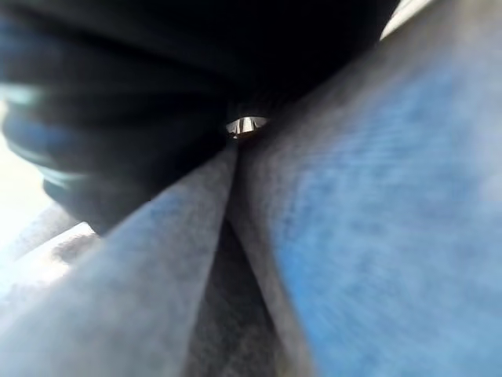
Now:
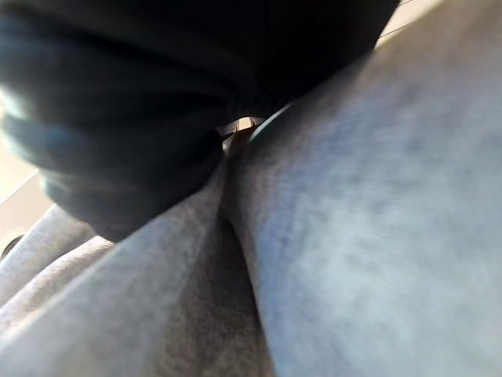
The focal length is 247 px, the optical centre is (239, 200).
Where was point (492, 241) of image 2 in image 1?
out of view
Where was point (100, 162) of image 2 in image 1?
on the gripper
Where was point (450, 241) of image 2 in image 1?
out of view
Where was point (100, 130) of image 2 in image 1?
on the gripper
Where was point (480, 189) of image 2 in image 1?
out of view
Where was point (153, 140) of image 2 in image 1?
on the gripper
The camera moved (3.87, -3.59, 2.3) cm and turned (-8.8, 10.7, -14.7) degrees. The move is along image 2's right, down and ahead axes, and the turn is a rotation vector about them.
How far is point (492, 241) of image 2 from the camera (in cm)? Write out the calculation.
In image 1: out of view, so can't triangulate
Depth ≈ 3.7 cm
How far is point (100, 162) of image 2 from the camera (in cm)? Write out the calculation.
In image 1: it moves with the camera, so can't triangulate
Depth ≈ 6.0 cm
